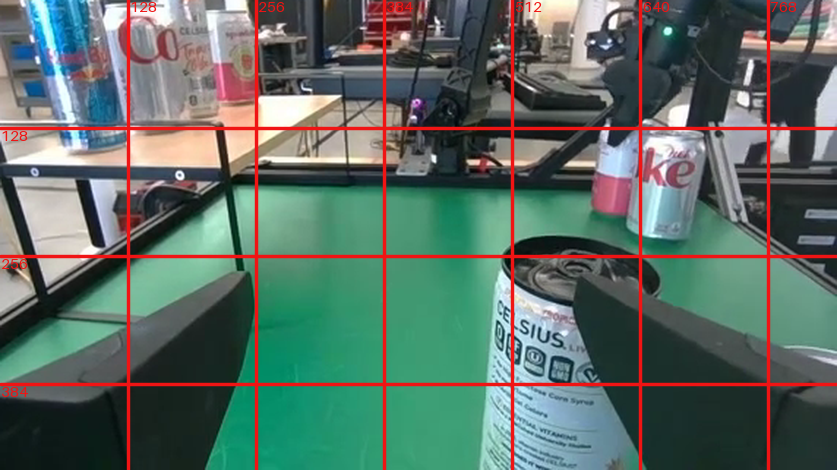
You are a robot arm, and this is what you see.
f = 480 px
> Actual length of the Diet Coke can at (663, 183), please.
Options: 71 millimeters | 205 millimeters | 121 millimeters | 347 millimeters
121 millimeters
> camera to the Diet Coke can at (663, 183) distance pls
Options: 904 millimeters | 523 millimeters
523 millimeters
